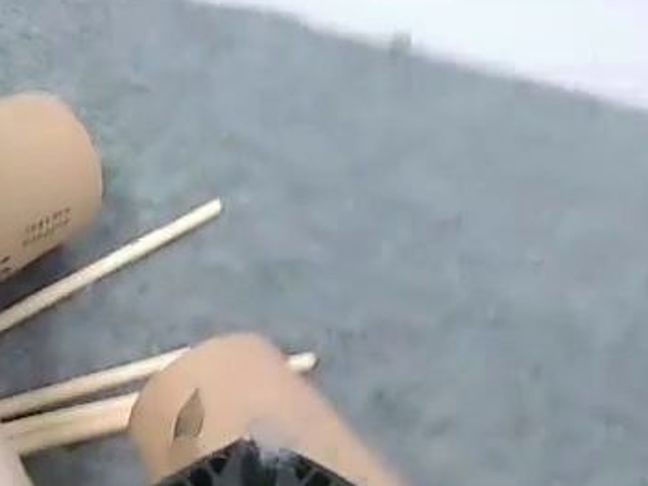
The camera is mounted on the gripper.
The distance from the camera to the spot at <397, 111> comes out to 0.49 m.
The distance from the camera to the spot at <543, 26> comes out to 0.58 m.
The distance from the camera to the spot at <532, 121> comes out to 0.53 m.
